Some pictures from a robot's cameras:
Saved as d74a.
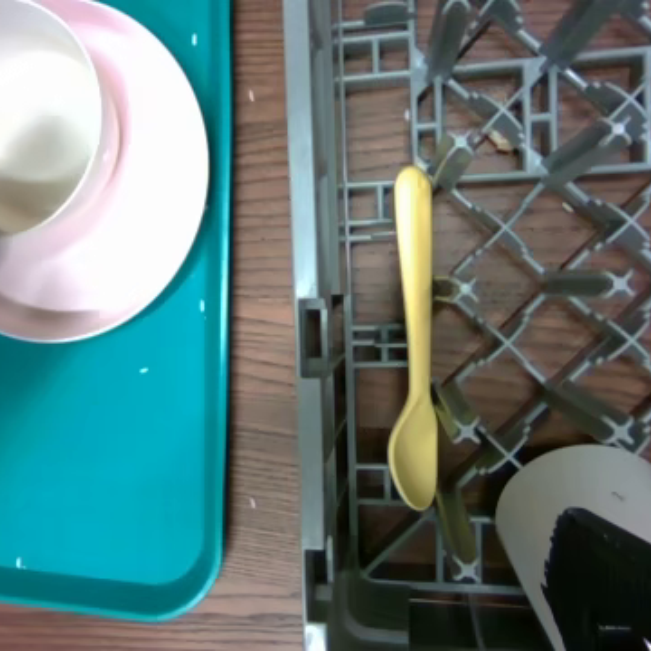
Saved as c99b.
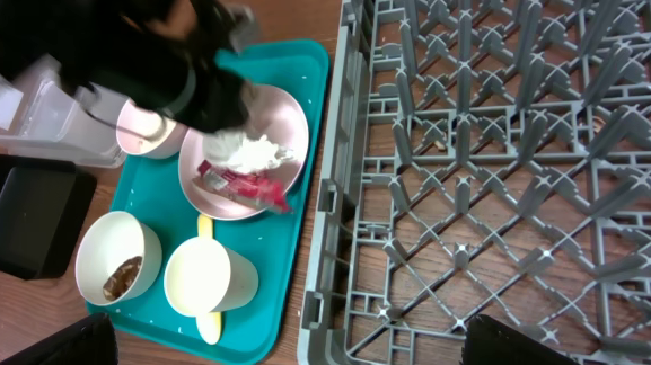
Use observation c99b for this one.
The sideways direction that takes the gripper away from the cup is right.
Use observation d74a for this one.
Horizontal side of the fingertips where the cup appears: left
